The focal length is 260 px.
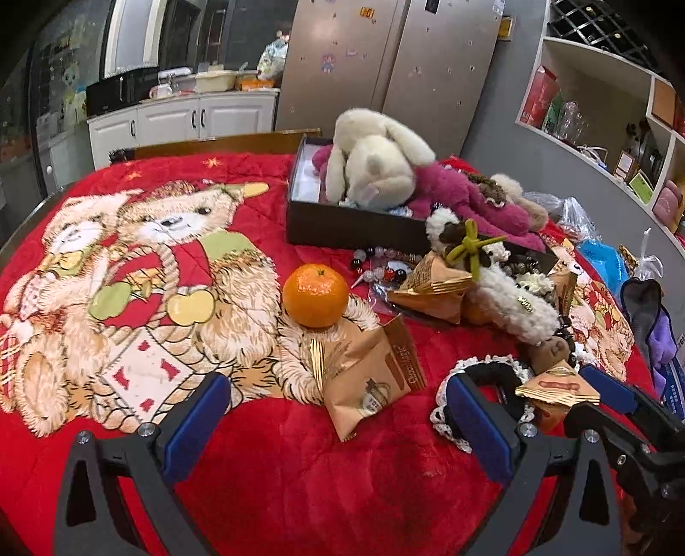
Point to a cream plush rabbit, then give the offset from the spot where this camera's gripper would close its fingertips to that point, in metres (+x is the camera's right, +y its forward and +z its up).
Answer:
[377, 163], offset (0.032, 0.055, 0.138)

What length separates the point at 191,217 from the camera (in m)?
0.210

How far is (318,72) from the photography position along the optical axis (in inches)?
30.48

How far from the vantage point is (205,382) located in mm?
94

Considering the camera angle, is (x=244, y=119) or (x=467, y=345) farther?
(x=244, y=119)

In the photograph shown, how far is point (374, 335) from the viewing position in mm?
108

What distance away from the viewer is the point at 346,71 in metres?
0.783

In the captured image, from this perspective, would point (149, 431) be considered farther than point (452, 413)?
No

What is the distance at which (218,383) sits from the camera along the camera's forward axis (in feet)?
0.320

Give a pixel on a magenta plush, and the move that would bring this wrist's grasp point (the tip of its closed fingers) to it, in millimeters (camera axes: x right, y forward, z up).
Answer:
(467, 193), offset (136, 104, 141)

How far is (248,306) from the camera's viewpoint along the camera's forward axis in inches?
6.21

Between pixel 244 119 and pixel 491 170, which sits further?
pixel 244 119

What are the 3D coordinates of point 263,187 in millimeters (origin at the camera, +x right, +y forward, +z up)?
(-82, 272, 122)

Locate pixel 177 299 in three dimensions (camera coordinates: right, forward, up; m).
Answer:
(-0.104, 0.148, -0.003)

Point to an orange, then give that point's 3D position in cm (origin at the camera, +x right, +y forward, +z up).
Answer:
(316, 295), at (-1.1, 14.3, 0.0)

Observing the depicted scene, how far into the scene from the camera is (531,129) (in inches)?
26.88

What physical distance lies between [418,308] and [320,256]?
0.084 m

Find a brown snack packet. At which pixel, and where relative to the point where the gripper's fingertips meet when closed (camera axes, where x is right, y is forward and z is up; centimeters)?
(373, 377), offset (1.6, -2.1, -0.1)

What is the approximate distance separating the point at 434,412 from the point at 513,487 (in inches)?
3.33

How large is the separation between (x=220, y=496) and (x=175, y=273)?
5.74 inches

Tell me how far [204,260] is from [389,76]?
1141mm

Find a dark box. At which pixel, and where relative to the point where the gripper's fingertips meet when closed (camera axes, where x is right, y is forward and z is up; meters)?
[343,223], offset (0.005, 0.065, 0.090)
